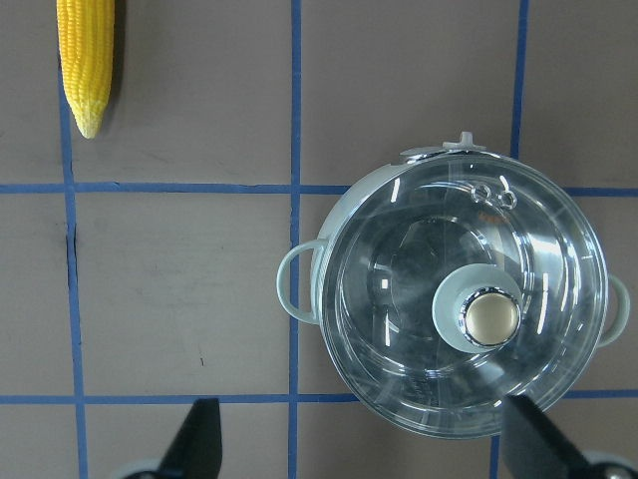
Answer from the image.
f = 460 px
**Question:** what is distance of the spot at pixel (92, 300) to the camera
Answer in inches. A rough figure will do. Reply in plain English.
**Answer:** Approximately 20 inches.

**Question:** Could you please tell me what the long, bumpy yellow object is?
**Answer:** An ear of corn

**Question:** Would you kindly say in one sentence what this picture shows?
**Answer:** It shows a lidded pot and a piece of corn on a surface with blue grid lines, seen from above a gripper.

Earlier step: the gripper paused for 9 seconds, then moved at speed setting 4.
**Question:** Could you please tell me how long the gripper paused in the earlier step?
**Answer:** 9 seconds

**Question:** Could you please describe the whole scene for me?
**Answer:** A pot with pale handles and a clear lid sits on a grey-brown surface marked with a grid of blue lines. A yellow ear of corn lies near the top left corner. Dark, blurry gripper fingers show at the bottom edge.

